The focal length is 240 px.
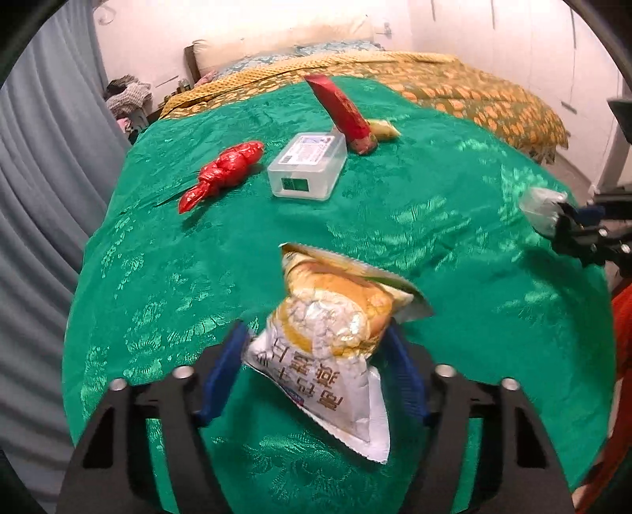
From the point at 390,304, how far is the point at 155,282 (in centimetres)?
20.1

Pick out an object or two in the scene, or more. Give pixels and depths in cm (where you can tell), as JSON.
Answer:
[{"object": "crinkly bread wrapper", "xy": [336, 339], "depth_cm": 9.1}, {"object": "bench", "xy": [434, 221], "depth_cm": 18.3}, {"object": "clear plastic box", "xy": [306, 166]}]

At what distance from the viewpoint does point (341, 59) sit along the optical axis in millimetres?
899

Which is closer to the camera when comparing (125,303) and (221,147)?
(125,303)

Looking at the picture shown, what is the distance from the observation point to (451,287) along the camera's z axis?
0.468ft

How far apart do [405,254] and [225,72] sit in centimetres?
206.4

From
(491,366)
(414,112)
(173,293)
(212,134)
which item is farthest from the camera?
(212,134)

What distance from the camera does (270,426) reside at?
10.9 cm

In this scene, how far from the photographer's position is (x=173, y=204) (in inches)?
10.43

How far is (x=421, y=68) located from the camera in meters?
0.718

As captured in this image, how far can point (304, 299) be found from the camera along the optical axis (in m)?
0.102

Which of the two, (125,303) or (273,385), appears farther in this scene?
(125,303)

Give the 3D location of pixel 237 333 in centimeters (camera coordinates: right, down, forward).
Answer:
(-3.5, 3.1, 10.1)

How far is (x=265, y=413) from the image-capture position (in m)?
0.114

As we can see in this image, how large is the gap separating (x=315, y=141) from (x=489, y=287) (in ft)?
0.706

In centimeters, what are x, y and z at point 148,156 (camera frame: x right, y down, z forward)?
(-37.0, -23.7, 40.1)

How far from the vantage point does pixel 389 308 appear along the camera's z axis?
0.102 meters

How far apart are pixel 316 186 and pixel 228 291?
0.389 ft
